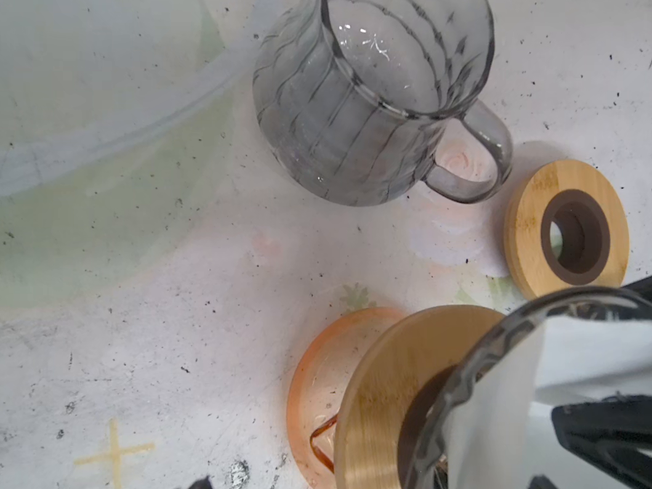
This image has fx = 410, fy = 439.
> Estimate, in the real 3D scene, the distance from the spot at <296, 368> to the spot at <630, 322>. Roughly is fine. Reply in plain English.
The 3D distance between the spot at <296, 368> and the spot at <630, 322> comes to 7 inches.
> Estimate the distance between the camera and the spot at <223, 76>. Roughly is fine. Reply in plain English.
Seen from the camera, the spot at <223, 76> lies at a depth of 10 inches.
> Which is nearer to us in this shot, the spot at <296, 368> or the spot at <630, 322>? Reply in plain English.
Of the spot at <296, 368> and the spot at <630, 322>, the lower depth value goes to the spot at <630, 322>.
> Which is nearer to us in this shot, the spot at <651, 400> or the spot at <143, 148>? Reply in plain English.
Between the spot at <651, 400> and the spot at <143, 148>, the one closer to the camera is the spot at <651, 400>.
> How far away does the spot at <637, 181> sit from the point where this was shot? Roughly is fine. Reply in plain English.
The depth of the spot at <637, 181> is 12 inches.
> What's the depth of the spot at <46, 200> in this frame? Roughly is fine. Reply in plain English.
The depth of the spot at <46, 200> is 9 inches.
